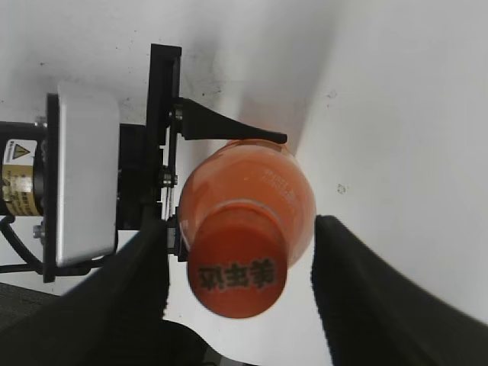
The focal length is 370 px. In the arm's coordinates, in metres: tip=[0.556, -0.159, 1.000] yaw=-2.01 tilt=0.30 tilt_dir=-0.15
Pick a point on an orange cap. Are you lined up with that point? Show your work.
Orange cap: pixel (238, 270)
Going straight down, the gripper lands at: (242, 247)
Offset right in the picture: about 0.000 m
Offset up in the picture: about 0.002 m
Picture right, in the arm's axes = (cos(yaw), sin(yaw)) = (cos(-2.01), sin(-2.01)) = (-0.425, -0.905)
Picture up, in the arm's axes = (-sin(yaw), cos(yaw)) = (0.905, -0.425)
Move = offset right * picture right + offset up * picture up = 0.000 * (-0.425, -0.905) + 0.002 * (0.905, -0.425) = (0.002, -0.001) m
Target = tip + move = (0.556, -0.159) + (0.002, -0.001) = (0.558, -0.160) m
Length of the move = sqrt(0.002^2 + (-0.001)^2) = 0.002 m
Lined up (within 0.02 m)? 0.002 < 0.02, so yes
